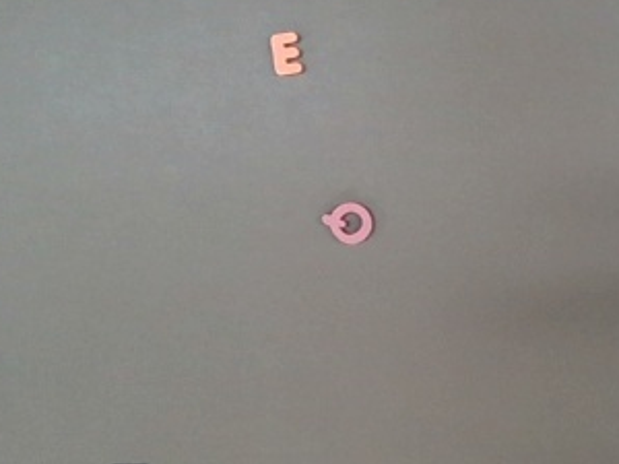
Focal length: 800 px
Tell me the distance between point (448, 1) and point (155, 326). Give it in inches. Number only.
13.7
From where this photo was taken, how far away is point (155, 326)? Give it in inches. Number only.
26.5
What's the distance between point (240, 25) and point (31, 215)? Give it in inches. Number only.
8.9
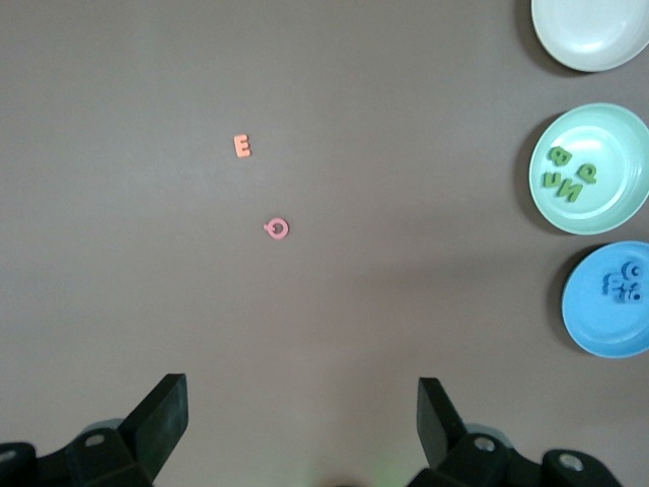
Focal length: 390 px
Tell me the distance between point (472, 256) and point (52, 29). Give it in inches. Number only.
29.0
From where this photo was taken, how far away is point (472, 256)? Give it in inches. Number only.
25.5
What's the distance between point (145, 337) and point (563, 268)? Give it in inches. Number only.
28.1
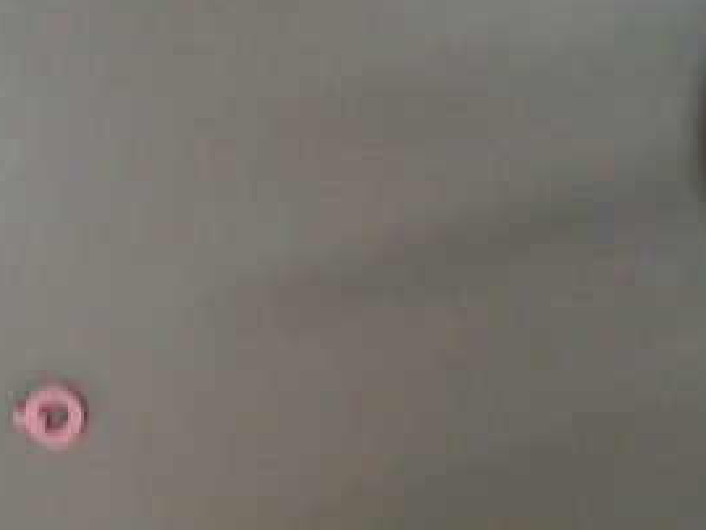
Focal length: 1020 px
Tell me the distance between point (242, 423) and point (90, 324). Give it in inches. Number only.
4.0
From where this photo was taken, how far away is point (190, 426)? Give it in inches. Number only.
22.2
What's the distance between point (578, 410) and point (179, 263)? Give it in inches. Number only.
9.6
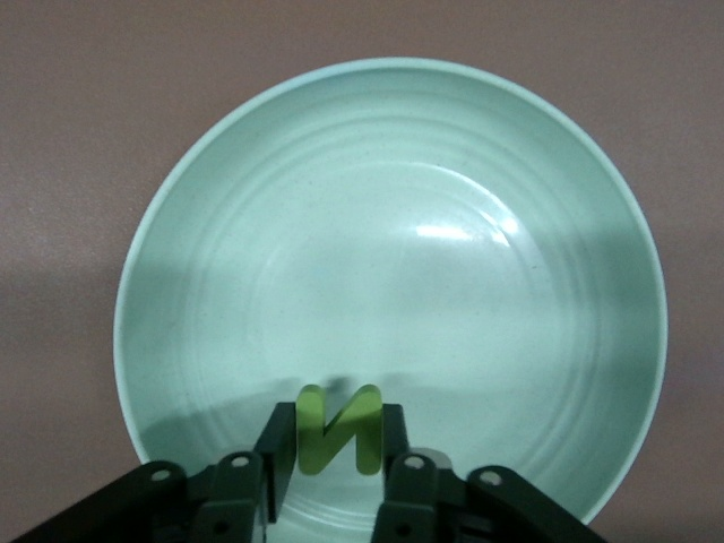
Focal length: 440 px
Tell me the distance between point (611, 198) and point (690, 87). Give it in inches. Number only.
2.9
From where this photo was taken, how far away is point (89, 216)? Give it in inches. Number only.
6.5
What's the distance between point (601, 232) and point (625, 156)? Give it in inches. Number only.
1.7
